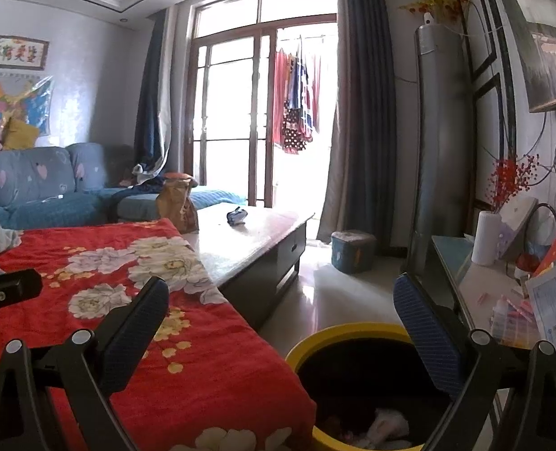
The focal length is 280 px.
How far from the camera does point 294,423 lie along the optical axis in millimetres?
201

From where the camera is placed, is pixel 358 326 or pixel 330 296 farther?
pixel 330 296

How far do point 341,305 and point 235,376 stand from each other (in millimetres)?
1329

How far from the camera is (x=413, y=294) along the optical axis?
0.09 metres

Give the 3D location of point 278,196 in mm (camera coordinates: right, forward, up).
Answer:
(5, 2967, 308)

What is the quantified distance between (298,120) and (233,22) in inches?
55.42

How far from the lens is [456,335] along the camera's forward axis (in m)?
0.07

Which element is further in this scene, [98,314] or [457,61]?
[457,61]

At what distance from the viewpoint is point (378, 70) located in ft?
5.88

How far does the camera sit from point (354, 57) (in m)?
1.83

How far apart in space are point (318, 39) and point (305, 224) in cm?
219.5

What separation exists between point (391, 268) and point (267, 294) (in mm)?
1134

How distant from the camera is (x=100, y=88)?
2.67m

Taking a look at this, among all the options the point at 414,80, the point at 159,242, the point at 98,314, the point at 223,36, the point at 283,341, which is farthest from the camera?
the point at 223,36

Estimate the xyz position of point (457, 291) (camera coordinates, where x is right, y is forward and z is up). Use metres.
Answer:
(0.527, 0.678, -0.203)

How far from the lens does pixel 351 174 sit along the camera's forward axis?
6.701 feet

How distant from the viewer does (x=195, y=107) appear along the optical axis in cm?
282.1

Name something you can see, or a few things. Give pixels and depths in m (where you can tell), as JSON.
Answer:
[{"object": "small blue container", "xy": [352, 251], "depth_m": 1.861}, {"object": "brown paper bag", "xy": [177, 207], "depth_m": 1.196}, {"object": "cluttered cabinet", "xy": [480, 292], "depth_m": 0.638}, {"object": "blue sofa", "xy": [31, 184]}]
